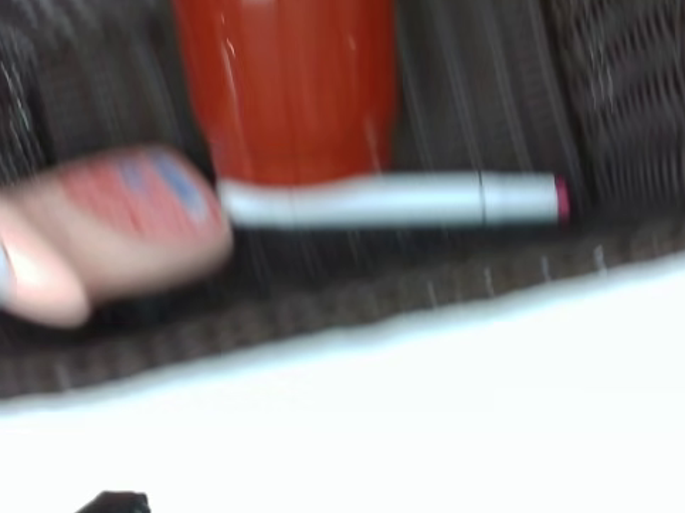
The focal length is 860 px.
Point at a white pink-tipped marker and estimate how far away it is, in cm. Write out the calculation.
Pixel: (390, 200)
Opposite edges: (223, 205), (559, 198)
Apparent size = √((559 − 223)² + (205 − 198)²) = 336 px
Actual size ≈ 13.8 cm
Depth = focal length × actual size ÷ apparent size = 860 × 13.8 ÷ 336 = 35.3 cm
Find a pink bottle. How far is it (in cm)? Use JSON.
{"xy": [92, 235], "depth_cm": 29.6}
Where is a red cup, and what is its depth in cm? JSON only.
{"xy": [282, 65], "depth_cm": 29.8}
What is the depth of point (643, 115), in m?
0.330
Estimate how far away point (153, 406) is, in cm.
36.8
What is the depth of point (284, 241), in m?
0.366
